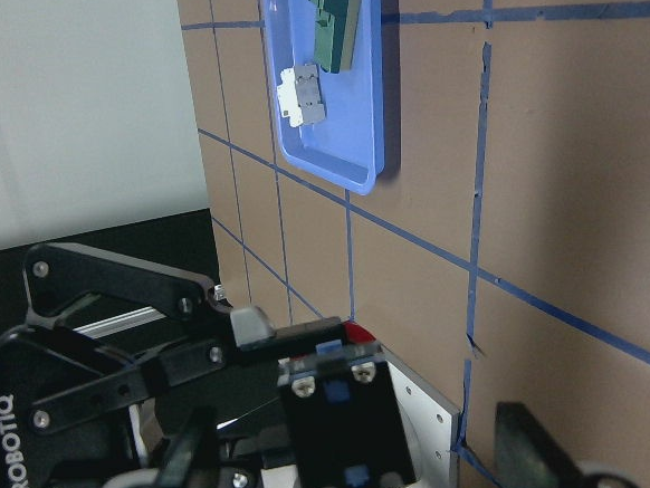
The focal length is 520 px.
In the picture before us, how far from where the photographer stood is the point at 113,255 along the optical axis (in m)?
0.18

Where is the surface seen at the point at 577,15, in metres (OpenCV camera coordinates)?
(0.178, -0.161, 0.364)

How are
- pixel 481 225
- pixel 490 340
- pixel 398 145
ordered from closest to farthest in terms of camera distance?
1. pixel 481 225
2. pixel 490 340
3. pixel 398 145

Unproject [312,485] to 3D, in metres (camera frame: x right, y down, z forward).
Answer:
(-0.003, 0.065, 0.141)

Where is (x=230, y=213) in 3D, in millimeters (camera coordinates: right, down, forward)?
(-224, -72, 1230)

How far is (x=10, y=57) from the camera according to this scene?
1.58m

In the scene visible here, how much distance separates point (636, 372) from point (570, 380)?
0.219 feet

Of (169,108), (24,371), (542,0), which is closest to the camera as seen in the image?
(24,371)

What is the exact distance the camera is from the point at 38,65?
1.62 metres

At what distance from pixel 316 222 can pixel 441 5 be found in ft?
1.36

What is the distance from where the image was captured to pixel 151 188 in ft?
6.25

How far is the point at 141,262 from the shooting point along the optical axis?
0.18 metres

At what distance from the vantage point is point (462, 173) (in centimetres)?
50.8

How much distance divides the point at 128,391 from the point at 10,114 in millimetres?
1803

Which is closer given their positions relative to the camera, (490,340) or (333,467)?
(333,467)

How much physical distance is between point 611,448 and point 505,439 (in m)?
0.37

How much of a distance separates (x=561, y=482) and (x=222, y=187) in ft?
3.84

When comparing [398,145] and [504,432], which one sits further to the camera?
[398,145]

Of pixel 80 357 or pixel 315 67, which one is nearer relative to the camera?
pixel 80 357

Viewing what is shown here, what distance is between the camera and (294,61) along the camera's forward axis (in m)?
0.75

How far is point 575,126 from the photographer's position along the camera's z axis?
1.278 feet

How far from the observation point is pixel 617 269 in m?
0.39

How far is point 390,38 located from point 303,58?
0.21 meters
